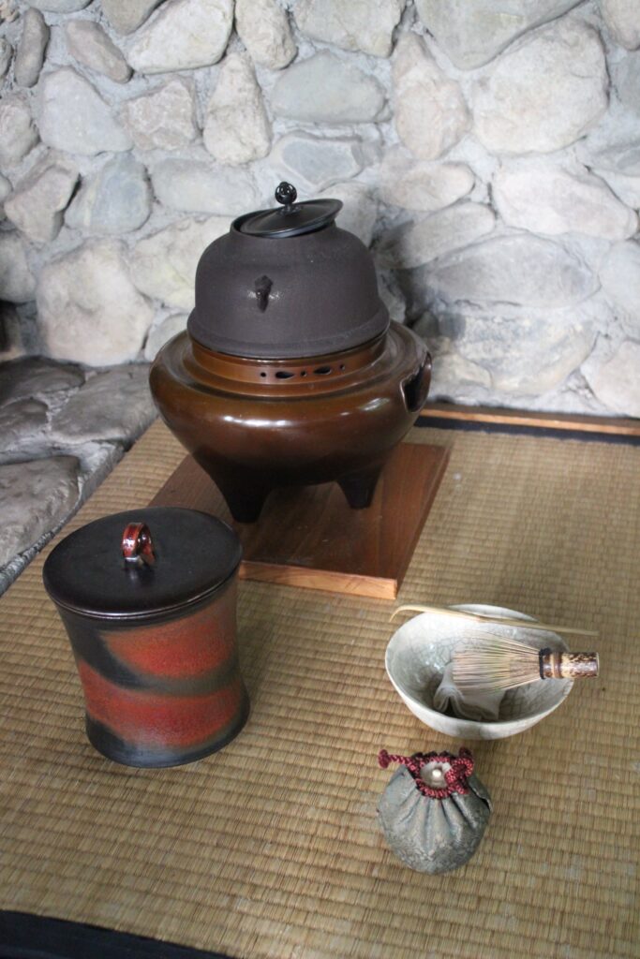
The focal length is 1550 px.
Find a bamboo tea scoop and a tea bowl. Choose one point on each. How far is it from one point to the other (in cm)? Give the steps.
Bamboo tea scoop: pixel (491, 620), depth ≈ 109.1 cm
Tea bowl: pixel (435, 653), depth ≈ 110.0 cm
Difference across the image ≈ 4.6 cm
Depth difference = 110.0 - 109.1 = 0.9 cm
Straight-line distance = √(difference across the image² + depth difference²) = √(4.6² + 0.9²) = 4.7 cm
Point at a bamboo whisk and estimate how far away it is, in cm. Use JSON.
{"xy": [515, 665], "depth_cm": 105.0}
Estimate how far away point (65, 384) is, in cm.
150.3
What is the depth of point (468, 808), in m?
0.960
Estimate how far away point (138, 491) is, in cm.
133.0
